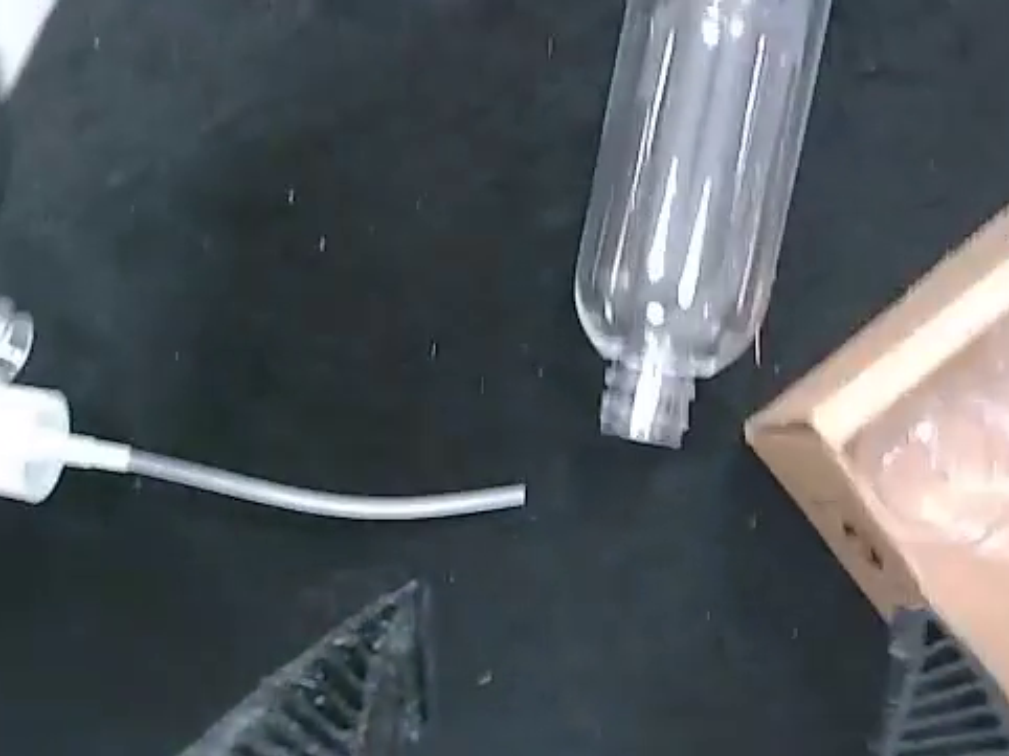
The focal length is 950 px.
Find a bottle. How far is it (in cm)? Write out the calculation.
Location: (714, 74)
Endpoints: (593, 193), (782, 231)
Size in the image = √((782 − 593)² + (231 − 193)²) = 193 px
Actual size ≈ 3.9 cm
Depth = focal length × actual size / size in the image = 950 × 3.9 / 193 = 19.2 cm
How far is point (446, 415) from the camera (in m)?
0.224
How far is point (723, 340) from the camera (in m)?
0.194
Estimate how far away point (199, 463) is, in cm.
22.2
